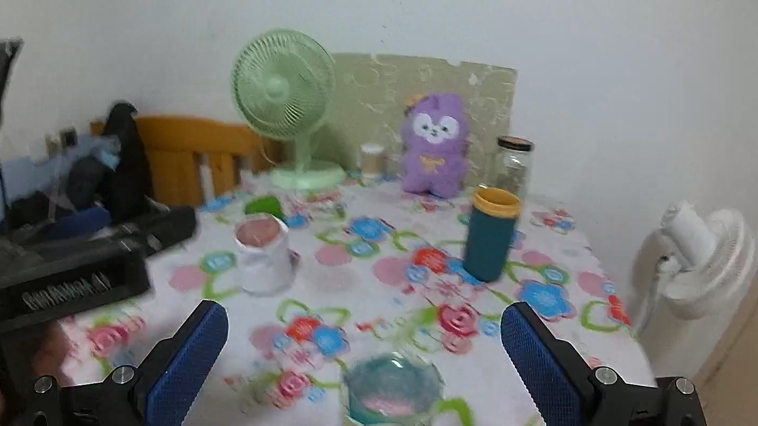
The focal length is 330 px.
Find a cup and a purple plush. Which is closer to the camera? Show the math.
Cup: at (495, 210), depth ≈ 35.7 cm
Purple plush: at (435, 129), depth ≈ 64.0 cm
Depths: 35.7 < 64.0
Answer: cup
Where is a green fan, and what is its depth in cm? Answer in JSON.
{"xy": [284, 76], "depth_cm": 55.2}
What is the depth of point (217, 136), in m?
0.849
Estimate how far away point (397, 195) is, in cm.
66.5
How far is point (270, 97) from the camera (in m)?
0.563
